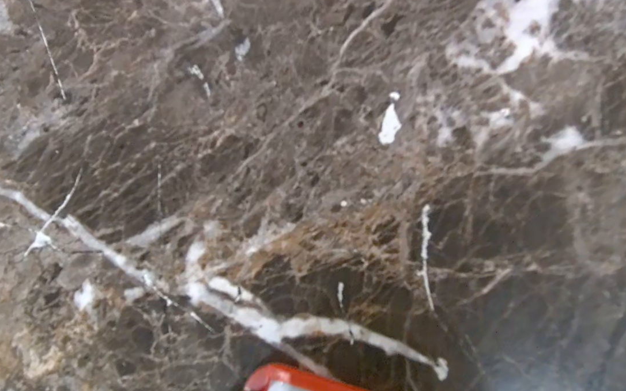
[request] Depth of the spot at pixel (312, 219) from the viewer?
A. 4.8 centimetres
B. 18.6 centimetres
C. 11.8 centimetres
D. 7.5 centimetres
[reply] C.
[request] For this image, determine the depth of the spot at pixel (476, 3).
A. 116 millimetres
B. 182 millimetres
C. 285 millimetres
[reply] A.
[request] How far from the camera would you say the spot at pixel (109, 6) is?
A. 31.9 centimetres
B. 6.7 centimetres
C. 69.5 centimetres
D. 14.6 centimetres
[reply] D.
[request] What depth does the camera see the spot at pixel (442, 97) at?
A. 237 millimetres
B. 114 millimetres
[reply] B.
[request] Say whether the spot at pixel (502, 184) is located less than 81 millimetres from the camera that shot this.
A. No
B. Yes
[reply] A.
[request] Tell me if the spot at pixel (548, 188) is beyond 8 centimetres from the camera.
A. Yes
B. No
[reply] A.
